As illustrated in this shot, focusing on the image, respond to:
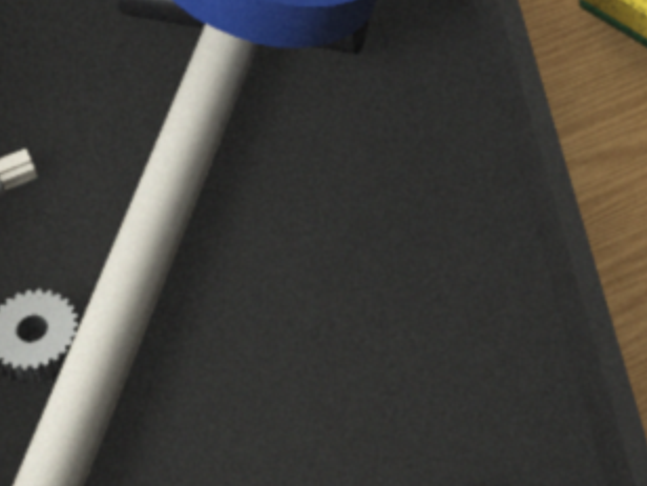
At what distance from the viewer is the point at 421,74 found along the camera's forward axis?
88.6 cm

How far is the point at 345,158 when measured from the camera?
865 millimetres

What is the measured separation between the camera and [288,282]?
2.730 feet

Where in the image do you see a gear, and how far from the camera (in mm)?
[22, 327], 822 mm

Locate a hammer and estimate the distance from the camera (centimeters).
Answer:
(112, 318), 80.1 centimeters

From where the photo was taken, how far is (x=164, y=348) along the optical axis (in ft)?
2.693

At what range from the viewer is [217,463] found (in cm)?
78.9

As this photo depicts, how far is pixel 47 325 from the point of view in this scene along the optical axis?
0.822m
